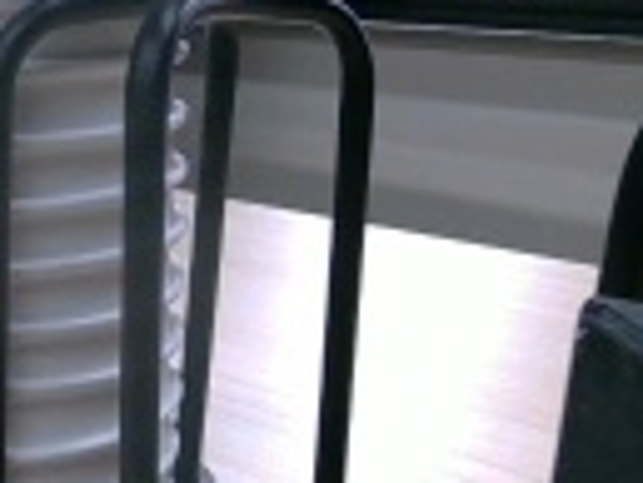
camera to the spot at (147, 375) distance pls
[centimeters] 17.2 cm
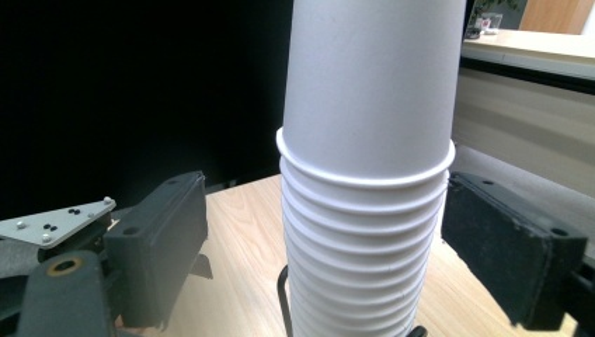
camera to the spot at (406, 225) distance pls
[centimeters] 13.8 cm
